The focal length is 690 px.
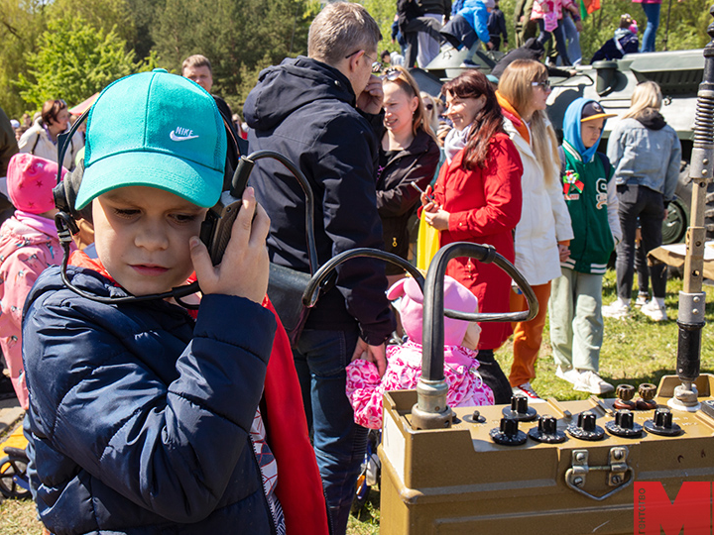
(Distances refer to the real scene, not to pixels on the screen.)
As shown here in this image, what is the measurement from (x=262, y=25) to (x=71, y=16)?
16000mm

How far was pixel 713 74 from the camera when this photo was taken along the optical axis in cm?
191

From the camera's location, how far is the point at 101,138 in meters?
1.16

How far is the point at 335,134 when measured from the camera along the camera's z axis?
8.40 feet

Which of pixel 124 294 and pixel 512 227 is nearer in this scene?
pixel 124 294

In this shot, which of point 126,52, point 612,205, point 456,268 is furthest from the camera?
point 126,52

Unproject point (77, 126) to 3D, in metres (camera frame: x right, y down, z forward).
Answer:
(-0.54, -0.27, 1.32)

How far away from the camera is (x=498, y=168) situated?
371 centimetres

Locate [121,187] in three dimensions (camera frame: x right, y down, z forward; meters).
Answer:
(-0.39, -0.13, 1.15)

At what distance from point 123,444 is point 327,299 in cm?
166

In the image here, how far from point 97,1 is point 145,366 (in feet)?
159

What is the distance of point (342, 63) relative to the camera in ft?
9.33

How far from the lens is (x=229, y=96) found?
49.2 m

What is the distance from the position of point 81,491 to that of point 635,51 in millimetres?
11179

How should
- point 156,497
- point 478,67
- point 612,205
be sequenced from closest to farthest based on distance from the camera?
point 156,497 → point 612,205 → point 478,67

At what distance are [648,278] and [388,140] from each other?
12.6 ft

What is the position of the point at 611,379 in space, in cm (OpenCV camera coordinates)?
(190, 84, 523)

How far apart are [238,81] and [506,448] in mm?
52889

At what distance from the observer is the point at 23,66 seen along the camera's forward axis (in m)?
39.0

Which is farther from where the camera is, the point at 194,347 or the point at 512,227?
the point at 512,227

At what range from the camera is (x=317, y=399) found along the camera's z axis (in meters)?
2.77

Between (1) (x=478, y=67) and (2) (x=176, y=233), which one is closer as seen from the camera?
(2) (x=176, y=233)

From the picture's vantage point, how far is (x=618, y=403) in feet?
4.76
